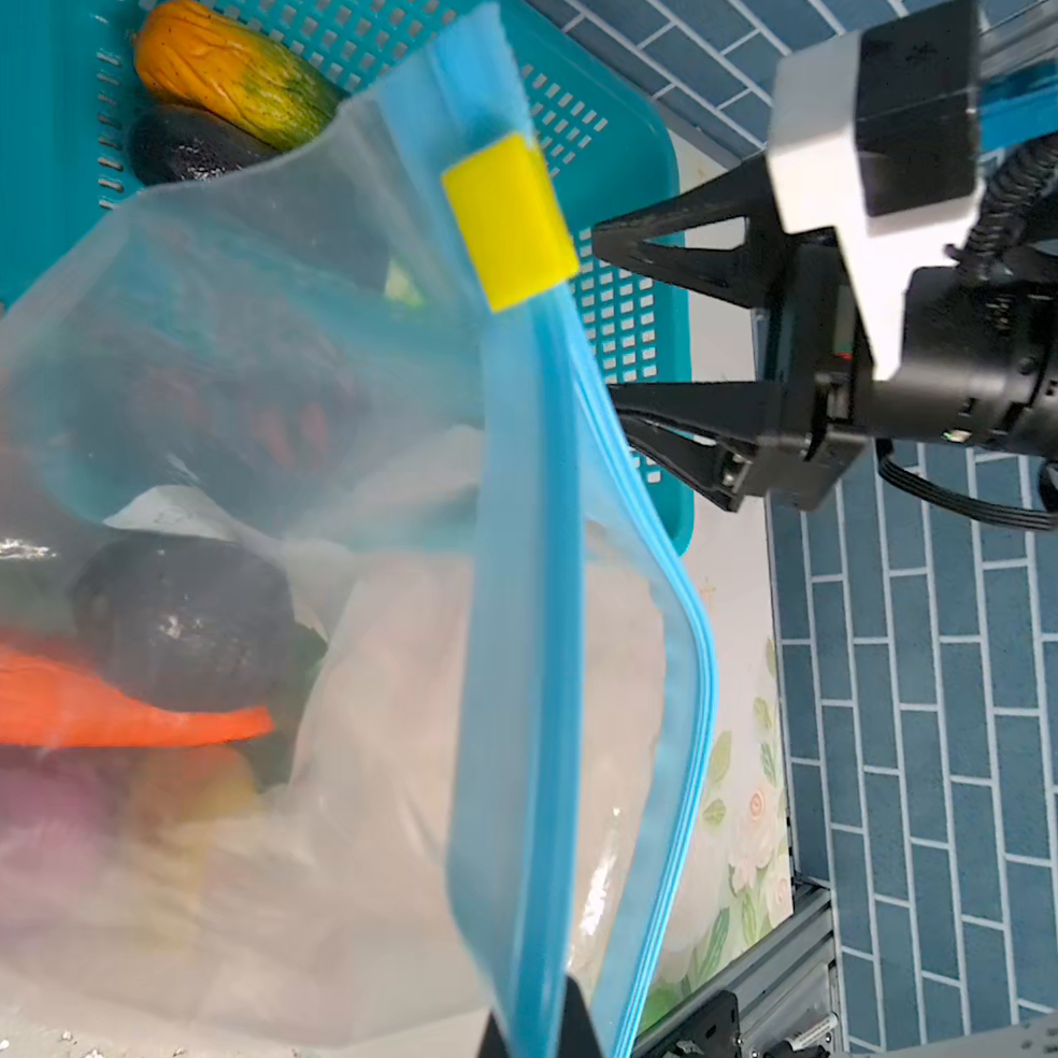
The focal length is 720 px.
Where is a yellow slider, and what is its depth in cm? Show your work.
Pixel: (508, 219)
Edge pixels: (463, 239), (557, 202)
Size in the image = sqrt((557 - 463)**2 + (239 - 202)**2) = 101 px
True size ~ 1.1 cm
Distance = focal length * true size / size in the image = 720 * 1.1 / 101 = 7.8 cm
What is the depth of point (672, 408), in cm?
23.2
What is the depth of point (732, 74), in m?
0.630
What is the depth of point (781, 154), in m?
0.170
